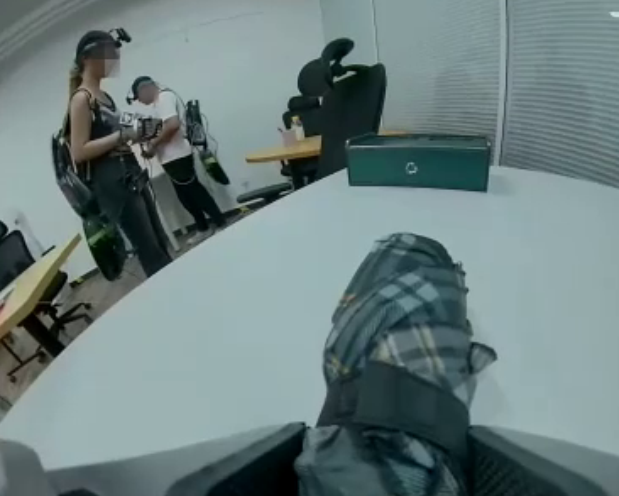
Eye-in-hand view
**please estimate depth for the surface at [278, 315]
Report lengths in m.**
0.192 m.

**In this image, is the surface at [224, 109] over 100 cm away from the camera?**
Yes.

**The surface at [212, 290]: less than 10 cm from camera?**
No.

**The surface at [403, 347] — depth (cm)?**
7.7 cm.

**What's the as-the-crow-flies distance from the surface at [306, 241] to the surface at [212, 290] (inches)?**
4.4 in.

